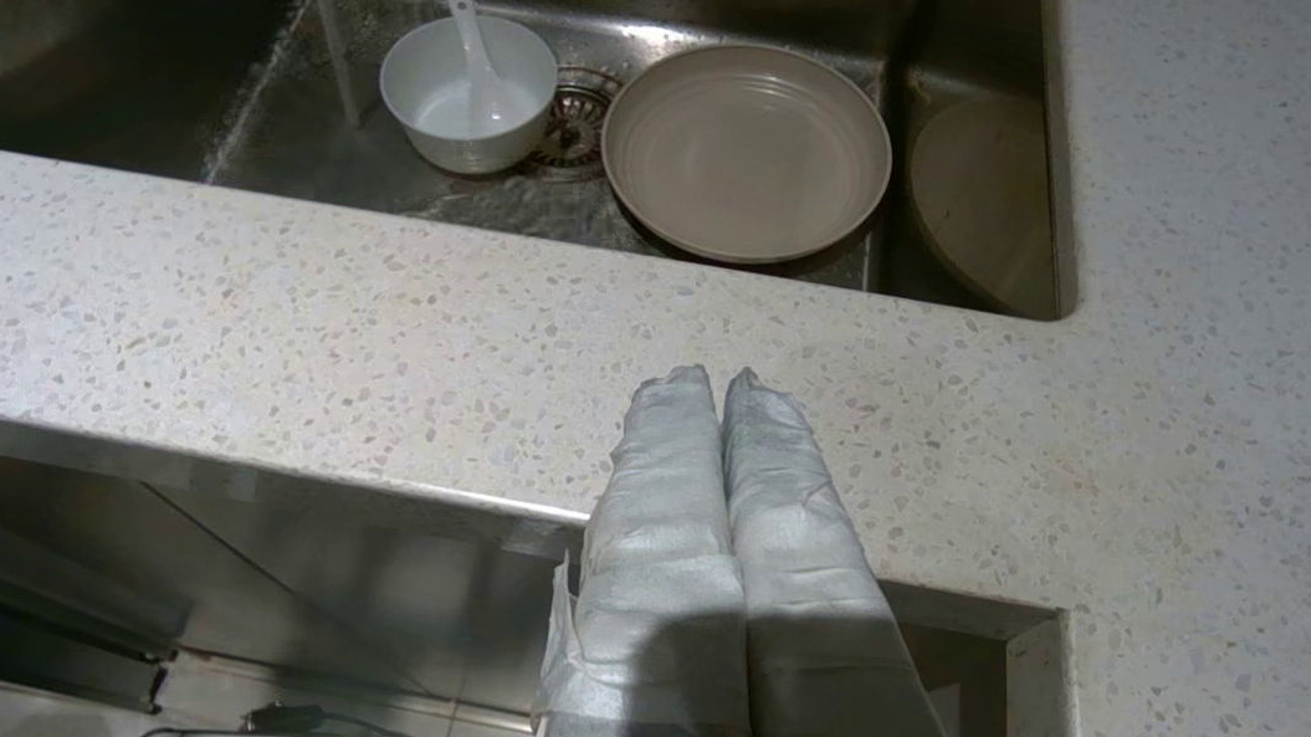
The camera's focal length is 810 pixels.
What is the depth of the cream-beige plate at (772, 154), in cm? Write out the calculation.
Physical size ≈ 19.6 cm
Edges: (604, 154), (891, 154)
Size in pixels = 891 - 604 = 287 px
Depth = focal length * physical size / size in pixels = 810 * 19.6 / 287 = 55.3 cm
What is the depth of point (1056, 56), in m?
0.333
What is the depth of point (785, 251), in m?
0.539
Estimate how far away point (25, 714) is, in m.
1.057
